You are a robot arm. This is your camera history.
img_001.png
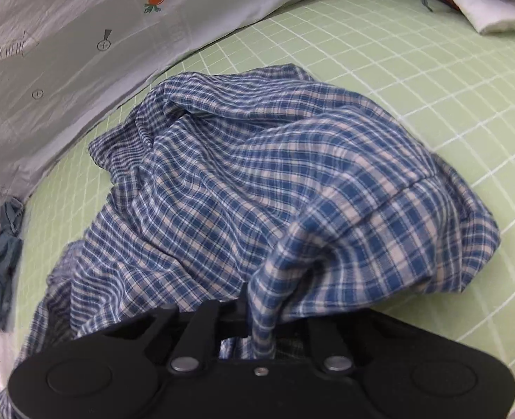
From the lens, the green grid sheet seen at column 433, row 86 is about 21.4 cm away.
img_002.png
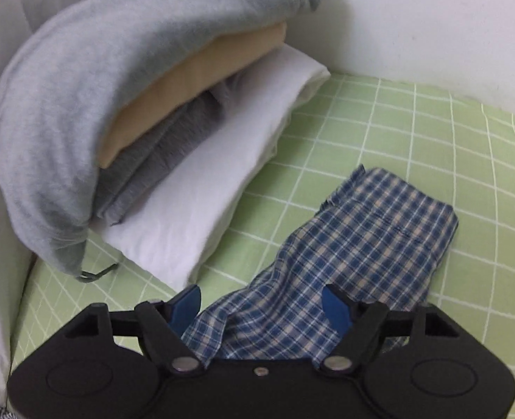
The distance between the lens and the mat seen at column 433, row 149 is 20.2 cm.
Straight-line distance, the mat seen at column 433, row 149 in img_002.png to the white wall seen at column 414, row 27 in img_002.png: 14.2 cm.
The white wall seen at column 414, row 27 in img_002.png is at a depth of 19.5 cm.
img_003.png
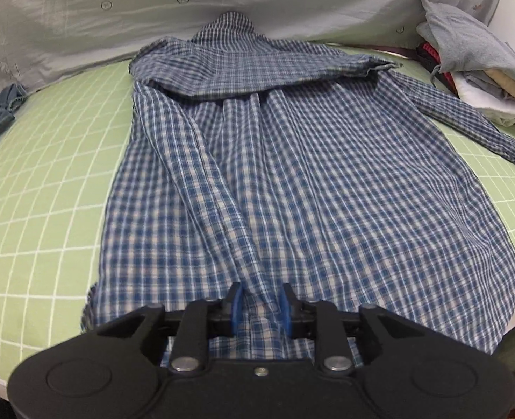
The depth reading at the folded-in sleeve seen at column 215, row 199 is 19.2 cm.
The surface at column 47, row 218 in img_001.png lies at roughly 38.2 cm from the camera.
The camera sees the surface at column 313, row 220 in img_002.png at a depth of 19.7 cm.
